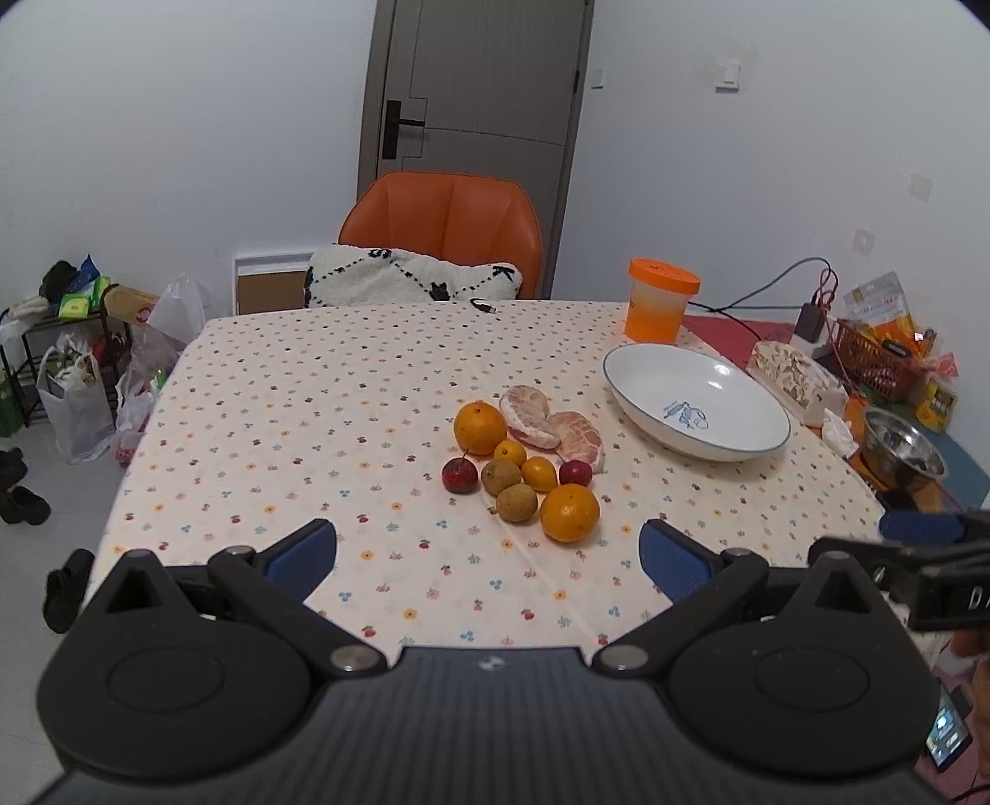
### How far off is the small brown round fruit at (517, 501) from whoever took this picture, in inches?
11.9 in

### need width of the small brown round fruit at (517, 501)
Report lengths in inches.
1.1 in

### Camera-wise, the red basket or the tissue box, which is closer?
The tissue box

